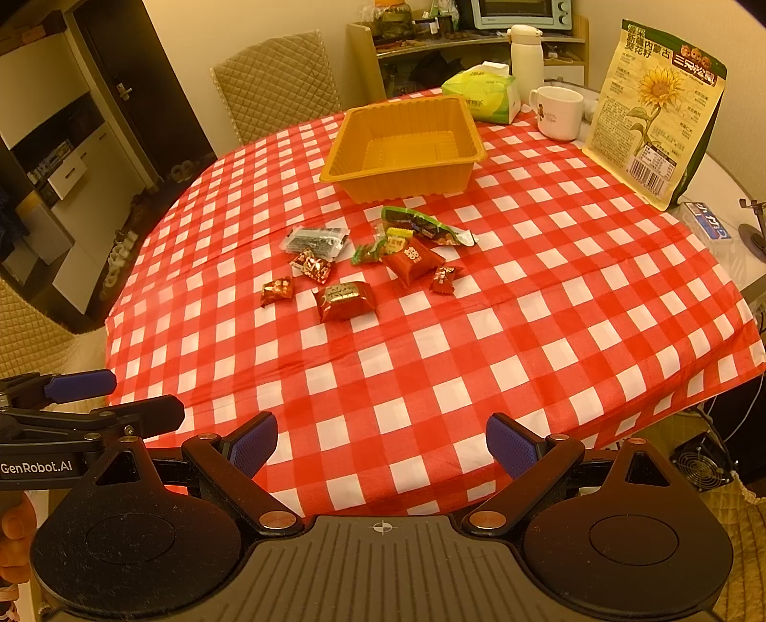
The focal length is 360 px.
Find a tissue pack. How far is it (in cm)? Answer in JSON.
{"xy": [484, 91], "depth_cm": 53.1}
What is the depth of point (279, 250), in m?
0.466
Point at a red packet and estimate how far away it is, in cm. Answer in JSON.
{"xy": [345, 299], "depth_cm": 35.9}
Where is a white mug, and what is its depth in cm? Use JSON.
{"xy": [557, 112], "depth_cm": 46.3}
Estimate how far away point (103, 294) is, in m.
1.796
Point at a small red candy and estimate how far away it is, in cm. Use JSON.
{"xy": [277, 291], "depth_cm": 40.2}
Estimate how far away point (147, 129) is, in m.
2.313
